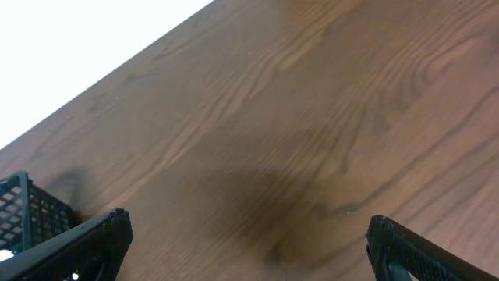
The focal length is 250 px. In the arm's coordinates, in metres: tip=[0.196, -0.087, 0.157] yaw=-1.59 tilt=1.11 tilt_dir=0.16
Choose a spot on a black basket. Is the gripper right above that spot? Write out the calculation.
Black basket: at (37, 217)
Spot straight below the gripper: below the picture
Offset right in the picture ≈ -0.280 m
Offset up in the picture ≈ 0.068 m
Picture right, in the arm's axes = (cos(yaw), sin(yaw)) = (cos(-1.59), sin(-1.59)) = (-0.019, -1.000)
Picture up, in the arm's axes = (-sin(yaw), cos(yaw)) = (1.000, -0.019)
Move = offset right × picture right + offset up × picture up = -0.280 × (-0.019, -1.000) + 0.068 × (1.000, -0.019) = (0.073, 0.279) m
New position = tip + move = (0.196, -0.087) + (0.073, 0.279) = (0.269, 0.192) m
Distance to move = √(0.073² + 0.279²) = 0.288 m
Lined up (within 0.02 m)? 0.288 ≥ 0.02, so no
